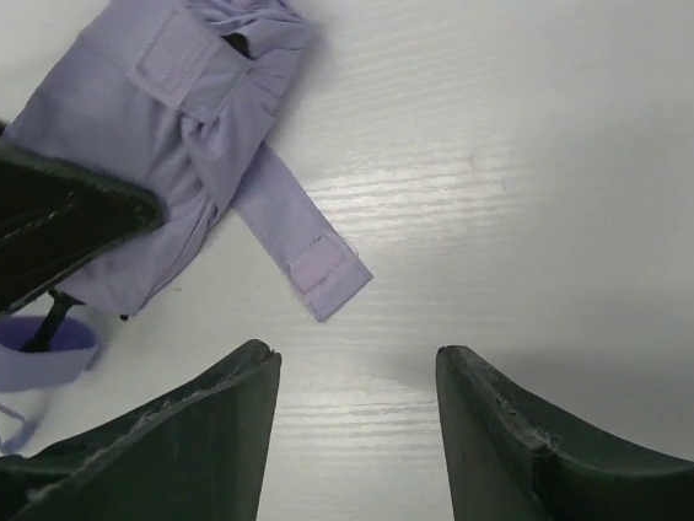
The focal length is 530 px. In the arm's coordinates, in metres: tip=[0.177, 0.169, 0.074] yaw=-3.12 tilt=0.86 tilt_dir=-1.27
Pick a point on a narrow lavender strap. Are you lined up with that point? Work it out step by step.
Narrow lavender strap: at (1, 369)
Going straight down, the gripper lands at: (411, 328)
Gap right in the image ≈ -0.169 m
Gap up in the image ≈ -0.020 m
Image right, in the arm's axes = (cos(yaw), sin(yaw)) = (cos(-3.12), sin(-3.12)) = (-1.000, -0.022)
Image up, in the arm's axes = (-sin(yaw), cos(yaw)) = (0.022, -1.000)
Move = gap right × image right + gap up × image up = -0.169 × (-1.000, -0.022) + (-0.020) × (0.022, -1.000) = (0.169, 0.024) m
Goal = tip + move = (0.177, 0.169) + (0.169, 0.024) = (0.346, 0.193) m
Length of the move = √(0.169² + 0.024²) = 0.171 m
Lined up (within 0.02 m)? 0.171 ≥ 0.02, so no
